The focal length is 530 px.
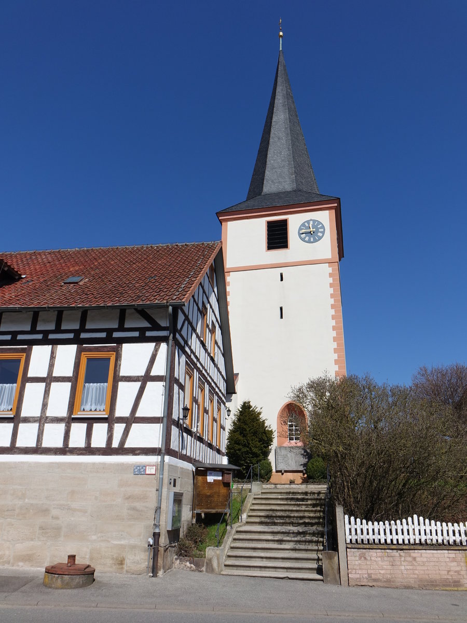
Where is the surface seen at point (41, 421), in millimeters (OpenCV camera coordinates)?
(-4323, 2486, 11922)

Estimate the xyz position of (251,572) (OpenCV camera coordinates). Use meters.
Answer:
(0.40, 5.66, 11.48)

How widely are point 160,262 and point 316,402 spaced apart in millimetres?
8909

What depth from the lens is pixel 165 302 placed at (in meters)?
11.9

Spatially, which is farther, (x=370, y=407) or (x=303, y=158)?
(x=303, y=158)

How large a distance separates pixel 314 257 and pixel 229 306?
5.00 meters

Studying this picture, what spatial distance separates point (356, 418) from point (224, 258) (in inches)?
634

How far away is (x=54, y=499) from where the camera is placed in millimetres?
11352

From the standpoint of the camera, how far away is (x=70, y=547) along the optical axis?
1098 cm

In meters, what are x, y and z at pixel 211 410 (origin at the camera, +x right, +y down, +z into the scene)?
(-0.72, 3.22, 17.25)

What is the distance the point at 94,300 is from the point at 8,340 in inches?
97.1

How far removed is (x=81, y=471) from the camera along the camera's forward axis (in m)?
11.5

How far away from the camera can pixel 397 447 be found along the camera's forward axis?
11.6 m

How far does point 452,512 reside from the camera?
493 inches

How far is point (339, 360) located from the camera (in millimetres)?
24562

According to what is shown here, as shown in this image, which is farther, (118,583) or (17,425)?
(17,425)

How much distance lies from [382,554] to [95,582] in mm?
5633

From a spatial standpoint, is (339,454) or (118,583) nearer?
(118,583)

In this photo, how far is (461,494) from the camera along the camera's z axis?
40.7 feet

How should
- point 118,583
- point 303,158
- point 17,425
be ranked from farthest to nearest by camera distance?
point 303,158
point 17,425
point 118,583

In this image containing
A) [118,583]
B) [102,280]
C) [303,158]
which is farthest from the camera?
[303,158]

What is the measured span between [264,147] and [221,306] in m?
18.5

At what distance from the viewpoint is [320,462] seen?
20469mm
